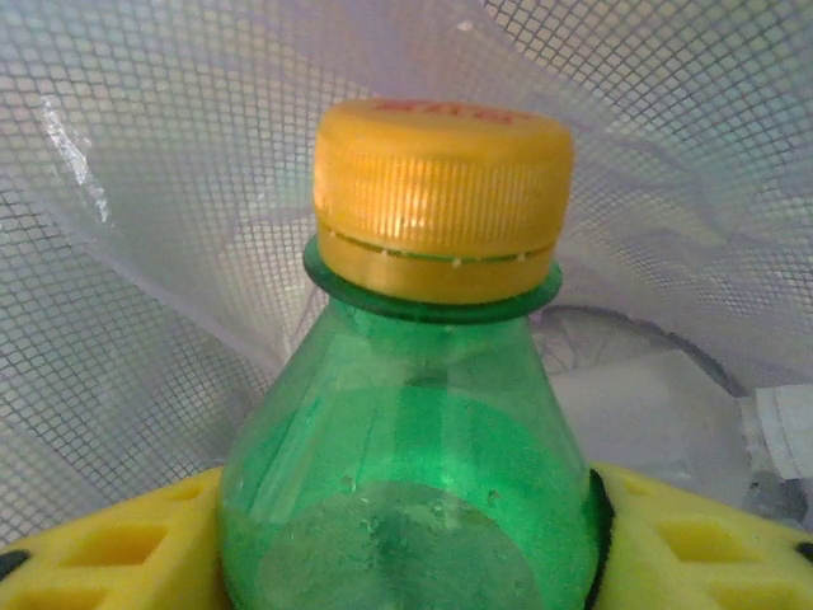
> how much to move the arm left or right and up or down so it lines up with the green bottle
About 0 mm left and 27 mm up.
